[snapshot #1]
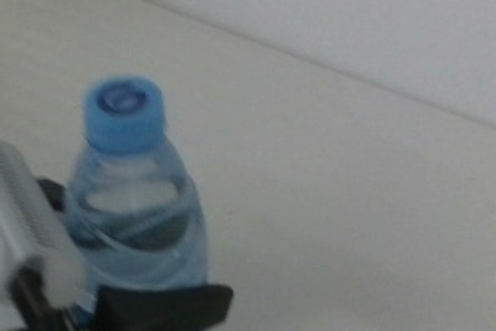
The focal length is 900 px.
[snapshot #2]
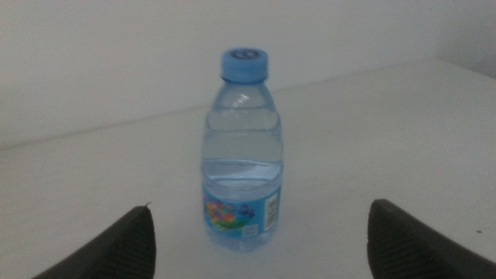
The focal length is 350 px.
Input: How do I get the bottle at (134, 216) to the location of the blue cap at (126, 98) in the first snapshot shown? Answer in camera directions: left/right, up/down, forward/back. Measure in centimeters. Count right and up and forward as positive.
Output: 0, 5, -2
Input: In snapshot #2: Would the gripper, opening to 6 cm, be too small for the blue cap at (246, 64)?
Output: No.
